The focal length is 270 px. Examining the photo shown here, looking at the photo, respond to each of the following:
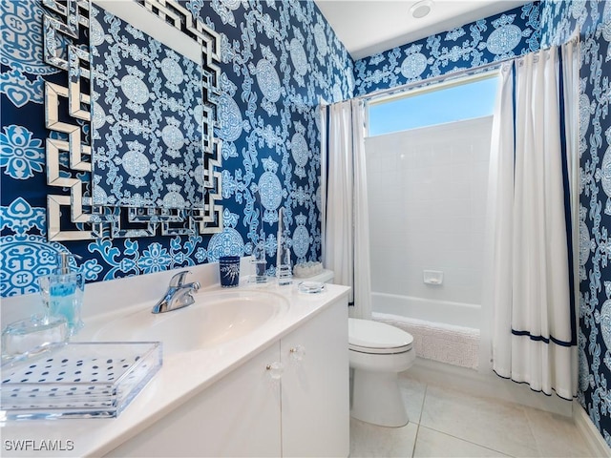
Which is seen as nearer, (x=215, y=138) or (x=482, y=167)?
(x=215, y=138)

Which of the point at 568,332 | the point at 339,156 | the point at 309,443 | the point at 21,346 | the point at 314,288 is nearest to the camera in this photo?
the point at 21,346

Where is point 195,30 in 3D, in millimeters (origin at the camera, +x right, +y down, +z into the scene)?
(-473, -853, 1143)

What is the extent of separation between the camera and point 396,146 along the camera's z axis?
8.45 ft

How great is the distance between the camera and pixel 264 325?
0.78 meters

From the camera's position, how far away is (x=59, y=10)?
766 mm

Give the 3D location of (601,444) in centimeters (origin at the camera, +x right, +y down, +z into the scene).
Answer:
(131, 95, 118)

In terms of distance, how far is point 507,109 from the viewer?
153 cm

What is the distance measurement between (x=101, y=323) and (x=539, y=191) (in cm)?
199

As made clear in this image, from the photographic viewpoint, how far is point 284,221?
1.69 metres

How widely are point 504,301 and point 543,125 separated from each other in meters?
0.98

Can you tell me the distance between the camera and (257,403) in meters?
0.66

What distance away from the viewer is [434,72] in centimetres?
241

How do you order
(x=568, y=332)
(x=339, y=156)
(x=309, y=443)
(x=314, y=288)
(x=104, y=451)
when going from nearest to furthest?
(x=104, y=451)
(x=309, y=443)
(x=314, y=288)
(x=568, y=332)
(x=339, y=156)

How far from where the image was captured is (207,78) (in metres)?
1.19

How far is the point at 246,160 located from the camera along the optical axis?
1.40m

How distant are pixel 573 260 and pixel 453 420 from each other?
1.06 metres

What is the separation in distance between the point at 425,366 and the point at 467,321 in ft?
2.50

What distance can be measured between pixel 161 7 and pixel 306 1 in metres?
1.33

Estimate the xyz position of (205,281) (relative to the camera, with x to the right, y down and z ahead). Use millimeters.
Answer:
(-439, 233, 1172)

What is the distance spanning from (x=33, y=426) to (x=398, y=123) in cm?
286

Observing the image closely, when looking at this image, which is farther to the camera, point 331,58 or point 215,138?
point 331,58

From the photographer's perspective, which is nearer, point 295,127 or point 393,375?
point 393,375
